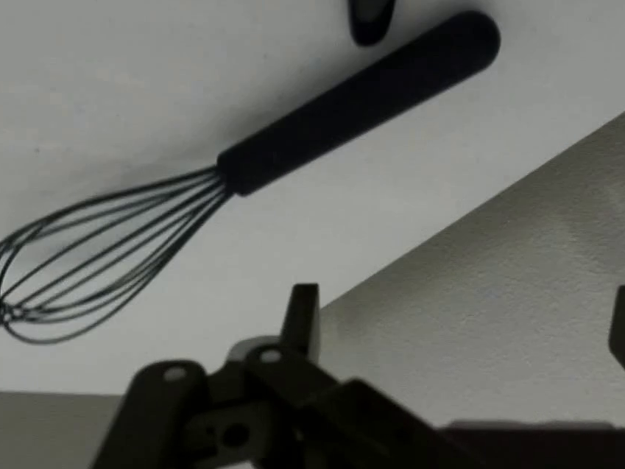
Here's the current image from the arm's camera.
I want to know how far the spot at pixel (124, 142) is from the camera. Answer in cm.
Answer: 23.6
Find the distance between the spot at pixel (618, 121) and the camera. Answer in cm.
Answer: 47.8
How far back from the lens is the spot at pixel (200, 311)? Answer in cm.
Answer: 38.3
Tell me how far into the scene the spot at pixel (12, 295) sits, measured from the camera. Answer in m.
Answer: 0.310
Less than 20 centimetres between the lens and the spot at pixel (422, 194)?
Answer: No
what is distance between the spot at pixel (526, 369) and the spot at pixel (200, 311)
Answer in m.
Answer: 0.335
